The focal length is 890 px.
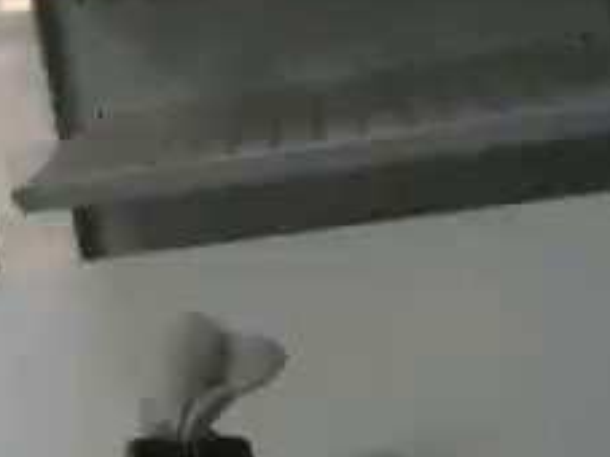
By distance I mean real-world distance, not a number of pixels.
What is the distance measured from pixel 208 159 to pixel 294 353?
74.1 cm

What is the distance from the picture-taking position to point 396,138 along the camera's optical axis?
3.770 ft

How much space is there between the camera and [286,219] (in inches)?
60.78

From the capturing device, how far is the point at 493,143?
1.154 meters

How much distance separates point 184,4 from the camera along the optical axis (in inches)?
57.79

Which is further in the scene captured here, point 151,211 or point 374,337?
point 151,211

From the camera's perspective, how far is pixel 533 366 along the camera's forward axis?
1.359ft

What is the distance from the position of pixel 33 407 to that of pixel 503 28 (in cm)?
121.1

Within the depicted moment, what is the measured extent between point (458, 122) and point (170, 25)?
1.819ft

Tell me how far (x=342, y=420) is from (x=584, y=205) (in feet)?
0.955

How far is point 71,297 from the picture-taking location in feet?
1.894

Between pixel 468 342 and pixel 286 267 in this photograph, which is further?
pixel 286 267

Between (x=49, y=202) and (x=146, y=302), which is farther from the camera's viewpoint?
(x=49, y=202)

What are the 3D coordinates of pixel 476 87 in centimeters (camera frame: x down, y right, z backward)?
(-19.6, 23.4, -131.0)

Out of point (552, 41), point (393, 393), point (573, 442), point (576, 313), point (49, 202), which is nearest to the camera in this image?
point (573, 442)

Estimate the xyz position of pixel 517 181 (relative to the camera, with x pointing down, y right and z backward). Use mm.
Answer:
(-74, 336, -1518)

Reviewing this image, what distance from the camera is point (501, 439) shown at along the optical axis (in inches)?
14.20

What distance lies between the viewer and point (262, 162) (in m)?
1.153

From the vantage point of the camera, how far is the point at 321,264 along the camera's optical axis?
570 millimetres

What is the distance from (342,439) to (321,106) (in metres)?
1.009

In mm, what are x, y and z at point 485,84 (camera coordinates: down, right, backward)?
(-201, 247, -1321)

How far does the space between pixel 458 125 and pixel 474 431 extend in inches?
32.52

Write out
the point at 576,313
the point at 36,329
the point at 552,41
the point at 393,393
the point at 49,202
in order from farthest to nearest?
1. the point at 552,41
2. the point at 49,202
3. the point at 36,329
4. the point at 576,313
5. the point at 393,393
